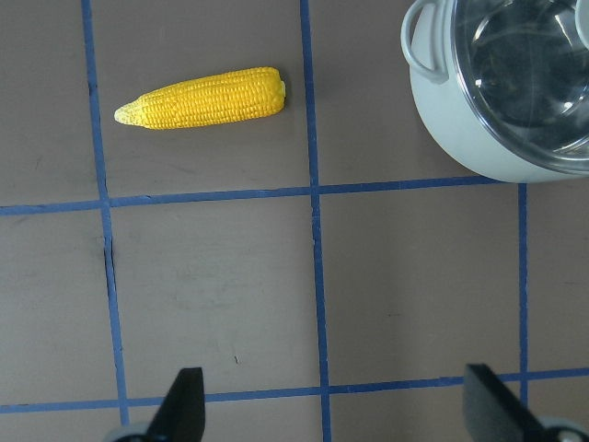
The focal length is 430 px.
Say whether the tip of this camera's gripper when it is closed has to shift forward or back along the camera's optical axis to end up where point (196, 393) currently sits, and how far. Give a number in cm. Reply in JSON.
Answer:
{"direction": "back", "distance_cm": 2.5}

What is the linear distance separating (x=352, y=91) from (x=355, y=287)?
0.737ft

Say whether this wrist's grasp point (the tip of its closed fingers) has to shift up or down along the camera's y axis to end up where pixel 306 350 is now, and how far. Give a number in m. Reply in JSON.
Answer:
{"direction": "down", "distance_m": 0.095}

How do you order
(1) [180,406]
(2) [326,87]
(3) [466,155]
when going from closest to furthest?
(1) [180,406] < (3) [466,155] < (2) [326,87]

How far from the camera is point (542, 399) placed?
514mm

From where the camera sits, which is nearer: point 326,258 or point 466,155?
point 466,155

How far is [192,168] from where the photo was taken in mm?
484

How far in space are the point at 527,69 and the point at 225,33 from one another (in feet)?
1.057

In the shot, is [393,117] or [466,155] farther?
[393,117]

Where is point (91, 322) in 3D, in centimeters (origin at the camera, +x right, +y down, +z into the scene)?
(-24.1, 12.0, 49.6)

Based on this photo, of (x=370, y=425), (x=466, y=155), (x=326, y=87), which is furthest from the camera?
(x=370, y=425)

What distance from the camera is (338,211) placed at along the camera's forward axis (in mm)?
490

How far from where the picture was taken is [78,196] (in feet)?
1.586

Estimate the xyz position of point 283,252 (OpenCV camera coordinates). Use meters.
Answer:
(-0.017, 0.038, 0.493)

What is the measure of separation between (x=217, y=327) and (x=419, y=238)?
0.257 meters

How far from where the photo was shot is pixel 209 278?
49.4 centimetres

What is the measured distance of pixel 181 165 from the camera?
483 millimetres

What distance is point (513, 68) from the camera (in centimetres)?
43.3

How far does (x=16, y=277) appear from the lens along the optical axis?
490 millimetres

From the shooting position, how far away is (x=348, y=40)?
475 mm

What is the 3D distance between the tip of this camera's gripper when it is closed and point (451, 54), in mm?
288

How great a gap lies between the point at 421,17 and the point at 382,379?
39.5 cm

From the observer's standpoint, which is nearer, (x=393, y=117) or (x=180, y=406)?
(x=180, y=406)

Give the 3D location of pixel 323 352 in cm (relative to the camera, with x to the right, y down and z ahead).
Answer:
(3.0, 15.6, 50.4)

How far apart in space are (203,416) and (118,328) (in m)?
0.396

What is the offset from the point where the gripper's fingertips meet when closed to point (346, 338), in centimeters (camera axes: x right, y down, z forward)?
(4.5, 8.1, 34.3)

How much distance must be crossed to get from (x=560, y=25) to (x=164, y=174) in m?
0.446
